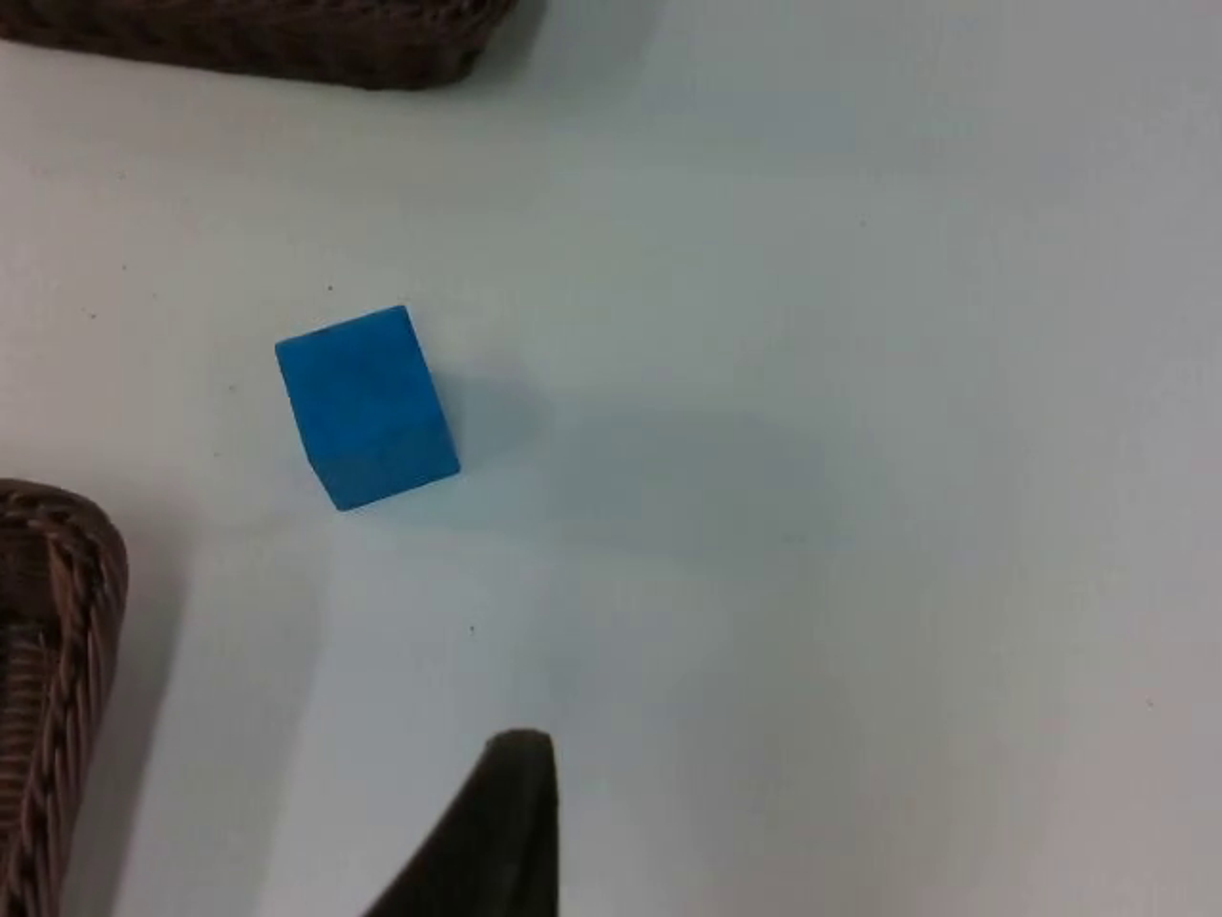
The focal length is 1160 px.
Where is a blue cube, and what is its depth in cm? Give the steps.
Pixel: (367, 409)
Edge pixels: (337, 322), (394, 493)
Size in pixels = √((394 − 337)² + (493 − 322)²) = 180 px
Physical size ≈ 6.6 cm
Depth = focal length × physical size ÷ size in pixels = 1160 × 6.6 ÷ 180 = 42.5 cm
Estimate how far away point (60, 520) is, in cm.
37.1
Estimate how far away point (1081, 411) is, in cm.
45.6
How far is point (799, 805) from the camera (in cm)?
39.8
